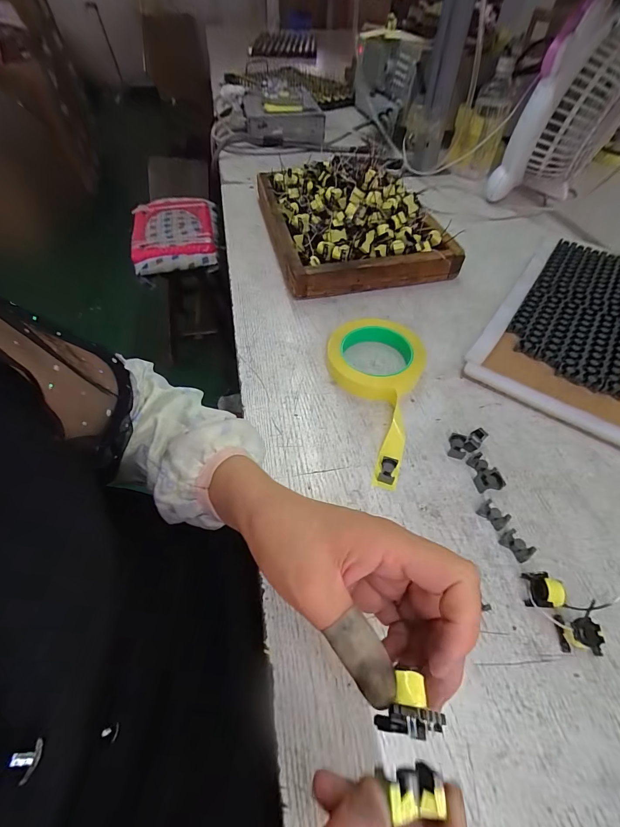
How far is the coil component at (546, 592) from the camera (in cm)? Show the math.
Endpoints: (521, 573), (566, 605)
True size ≈ 4.0 cm
Apparent size = sqrt((566 - 521)^2 + (605 - 573)^2) = 55 px
Focal length ≈ 340 px
Distance from the camera = focal length * true size / apparent size = 340 * 4.0 / 55 = 24.7 cm
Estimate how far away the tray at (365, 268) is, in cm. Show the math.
Endpoints: (280, 268), (464, 250)
True size ≈ 29.3 cm
Apparent size = sqrt((464 - 280)^2 + (268 - 250)^2) = 185 px
Distance from the camera = focal length * true size / apparent size = 340 * 29.3 / 185 = 53.8 cm
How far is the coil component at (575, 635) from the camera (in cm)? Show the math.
Endpoints: (557, 636), (604, 637)
True size ≈ 3.2 cm
Apparent size = sqrt((604 - 557)^2 + (637 - 636)^2) = 47 px
Distance from the camera = focal length * true size / apparent size = 340 * 3.2 / 47 = 23.1 cm
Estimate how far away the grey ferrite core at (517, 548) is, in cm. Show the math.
Endpoints: (502, 531), (530, 558)
True size ≈ 3.1 cm
Apparent size = sqrt((530 - 502)^2 + (558 - 531)^2) = 39 px
Distance from the camera = focal length * true size / apparent size = 340 * 3.1 / 39 = 27.0 cm
